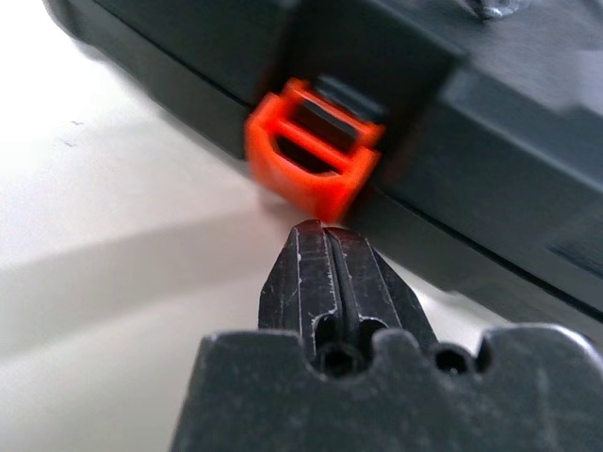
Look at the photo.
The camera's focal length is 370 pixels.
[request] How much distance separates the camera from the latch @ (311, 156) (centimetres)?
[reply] Roughly 8.7 centimetres from the viewpoint.
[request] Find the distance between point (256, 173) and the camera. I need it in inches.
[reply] I'd say 3.7 inches.
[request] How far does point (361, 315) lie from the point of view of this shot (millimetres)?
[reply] Point (361, 315) sits about 62 millimetres away.
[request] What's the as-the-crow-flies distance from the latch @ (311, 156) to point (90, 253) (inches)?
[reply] Roughly 2.4 inches in a straight line.
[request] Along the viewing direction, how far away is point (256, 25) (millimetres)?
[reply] Looks like 74 millimetres.
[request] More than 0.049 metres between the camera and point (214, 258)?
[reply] Yes.
